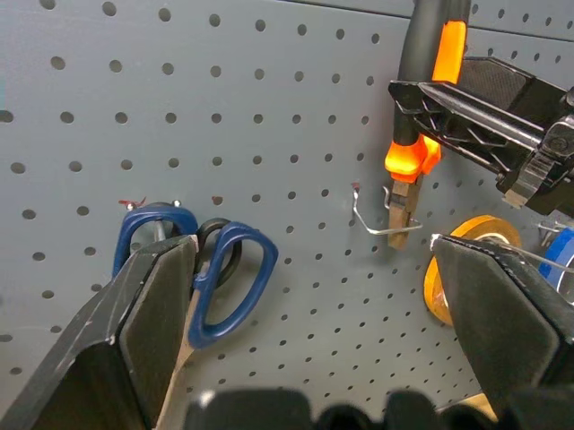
Please estimate how far pixel (470, 143) lies from the bare metal hook near (369, 229).
Roughly 101 millimeters.

Tell me the distance between pixel (510, 73) and pixel (565, 367).
Roughly 185 millimeters.

How far away from the viewer does the bare metal hook near (369, 229) sit?
Roughly 258 millimeters.

From this vantage point, how far off is pixel (90, 158)?
Roughly 180 millimeters.

Pixel (470, 143) is how far from the camera?
Roughly 173 millimeters.

Assess if pixel (322, 225) is at a larger distance from the camera than pixel (181, 228). (yes/no)
Yes.

